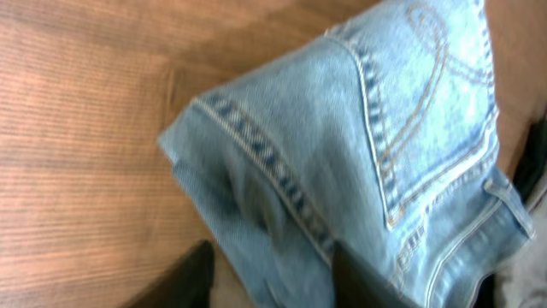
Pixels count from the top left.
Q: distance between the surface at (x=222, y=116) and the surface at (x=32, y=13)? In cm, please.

7.7 cm

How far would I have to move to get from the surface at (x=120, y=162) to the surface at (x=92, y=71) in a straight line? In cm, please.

3.9 cm

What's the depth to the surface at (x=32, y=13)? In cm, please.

9.9 cm

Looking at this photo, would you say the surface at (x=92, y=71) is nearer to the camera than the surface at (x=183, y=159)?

Yes

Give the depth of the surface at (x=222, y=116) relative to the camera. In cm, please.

12.5 cm

